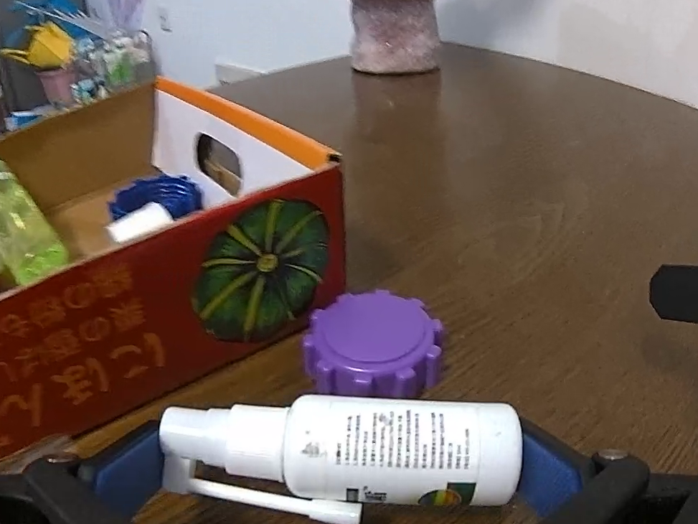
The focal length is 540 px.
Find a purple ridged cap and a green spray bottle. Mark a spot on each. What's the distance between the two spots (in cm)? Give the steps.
Purple ridged cap: at (374, 347), depth: about 19.3 cm
Green spray bottle: at (8, 207), depth: about 25.3 cm
Offset across the image: about 20.6 cm
Depth offset = 25.3 - 19.3 = 6.0 cm
Total distance = sqrt(offset across the image^2 + depth offset^2) = sqrt(20.6^2 + 6.0^2) = 21.5 cm
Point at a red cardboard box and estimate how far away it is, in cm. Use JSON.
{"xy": [69, 332], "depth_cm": 16.0}
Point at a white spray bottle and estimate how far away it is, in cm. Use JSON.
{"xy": [377, 451], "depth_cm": 12.2}
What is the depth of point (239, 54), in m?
1.334
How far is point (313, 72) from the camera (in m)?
0.601
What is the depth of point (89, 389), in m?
0.175
